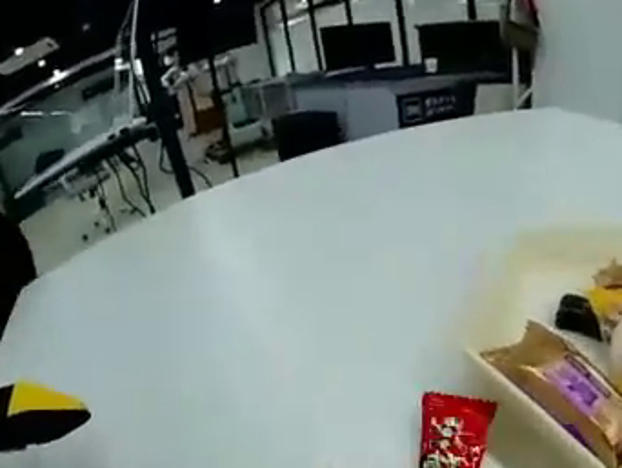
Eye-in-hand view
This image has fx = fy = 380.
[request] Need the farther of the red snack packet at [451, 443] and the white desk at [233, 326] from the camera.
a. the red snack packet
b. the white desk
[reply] b
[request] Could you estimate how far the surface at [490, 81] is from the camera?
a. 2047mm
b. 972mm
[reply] a
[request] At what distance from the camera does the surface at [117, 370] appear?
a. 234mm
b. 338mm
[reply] a
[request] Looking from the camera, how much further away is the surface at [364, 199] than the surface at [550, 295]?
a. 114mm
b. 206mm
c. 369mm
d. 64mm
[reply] b
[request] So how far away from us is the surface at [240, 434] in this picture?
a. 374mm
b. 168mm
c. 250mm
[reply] b
